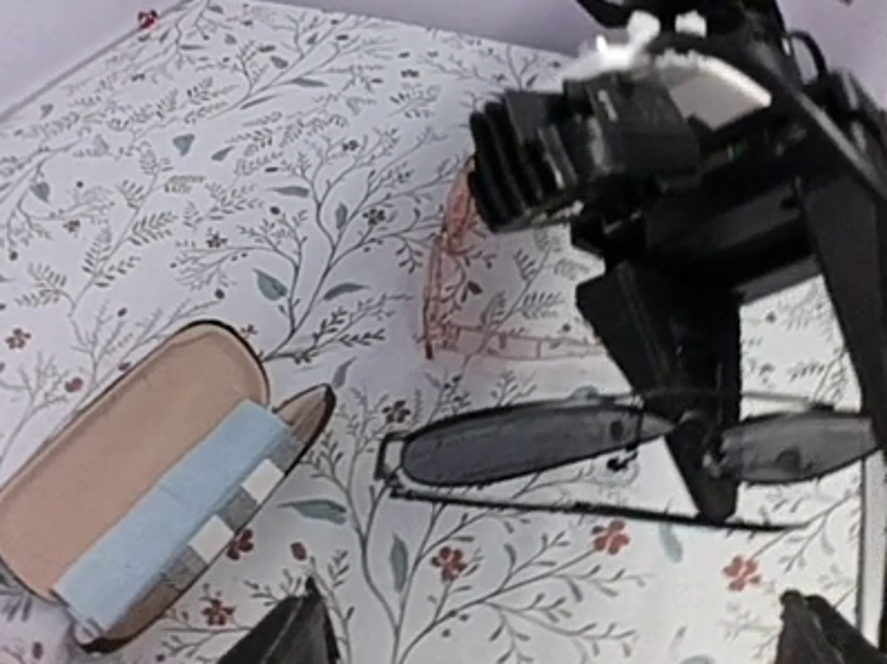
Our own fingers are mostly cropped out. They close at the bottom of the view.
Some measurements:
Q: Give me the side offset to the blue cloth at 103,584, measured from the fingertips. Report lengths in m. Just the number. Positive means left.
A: 0.185
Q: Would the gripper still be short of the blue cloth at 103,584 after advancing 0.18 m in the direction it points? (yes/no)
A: No
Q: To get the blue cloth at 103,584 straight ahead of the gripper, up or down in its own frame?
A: down
